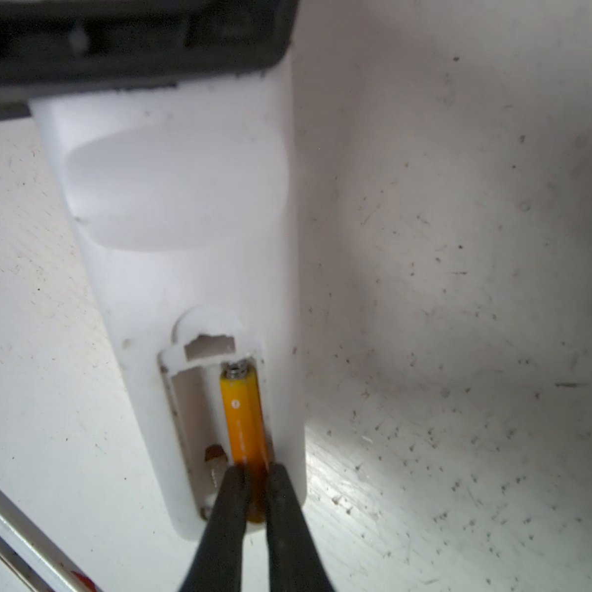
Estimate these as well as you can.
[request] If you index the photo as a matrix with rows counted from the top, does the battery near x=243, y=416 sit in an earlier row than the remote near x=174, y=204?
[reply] No
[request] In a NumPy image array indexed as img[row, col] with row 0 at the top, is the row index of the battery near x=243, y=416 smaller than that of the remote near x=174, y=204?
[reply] No
